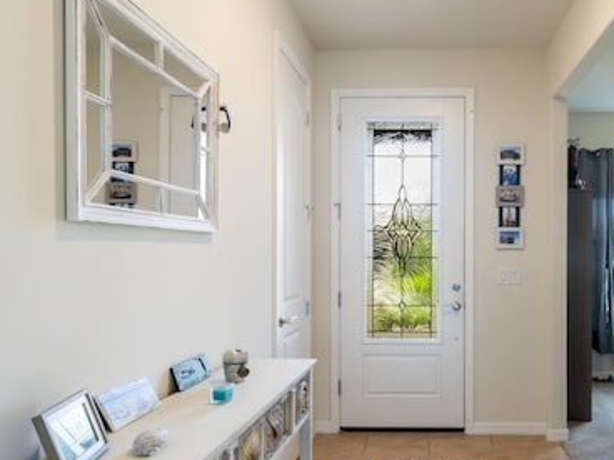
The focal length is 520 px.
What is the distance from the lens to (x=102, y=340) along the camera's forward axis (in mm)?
1381

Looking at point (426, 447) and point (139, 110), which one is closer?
point (139, 110)

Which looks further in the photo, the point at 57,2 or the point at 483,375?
the point at 483,375

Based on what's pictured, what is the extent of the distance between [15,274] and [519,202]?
311 centimetres

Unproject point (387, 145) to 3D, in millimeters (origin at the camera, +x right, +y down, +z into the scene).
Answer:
(590, -592, 3727)

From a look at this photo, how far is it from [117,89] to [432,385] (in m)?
2.89

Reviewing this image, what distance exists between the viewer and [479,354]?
3.49 meters

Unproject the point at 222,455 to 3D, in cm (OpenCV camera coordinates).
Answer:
(-20, 54, 125)

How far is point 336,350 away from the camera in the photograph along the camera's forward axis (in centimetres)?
368

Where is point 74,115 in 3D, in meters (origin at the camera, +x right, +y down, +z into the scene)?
(-0.49, -0.24, 1.26)

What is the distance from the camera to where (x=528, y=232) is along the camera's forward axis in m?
3.44

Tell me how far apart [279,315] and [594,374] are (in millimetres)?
3822

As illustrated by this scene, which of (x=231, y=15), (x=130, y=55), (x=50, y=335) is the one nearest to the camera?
(x=50, y=335)

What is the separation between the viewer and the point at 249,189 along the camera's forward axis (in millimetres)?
2461

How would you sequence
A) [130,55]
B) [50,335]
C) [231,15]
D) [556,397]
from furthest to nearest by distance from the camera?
[556,397]
[231,15]
[130,55]
[50,335]

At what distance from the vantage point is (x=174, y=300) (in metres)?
1.75

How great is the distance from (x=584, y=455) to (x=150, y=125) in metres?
3.07

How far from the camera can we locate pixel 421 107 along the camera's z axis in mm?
3666

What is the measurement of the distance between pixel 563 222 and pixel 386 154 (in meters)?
1.31

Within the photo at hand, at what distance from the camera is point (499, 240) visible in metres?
3.48

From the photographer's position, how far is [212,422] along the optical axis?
4.45 ft

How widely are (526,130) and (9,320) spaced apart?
3303 millimetres

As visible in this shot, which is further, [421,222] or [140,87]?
[421,222]
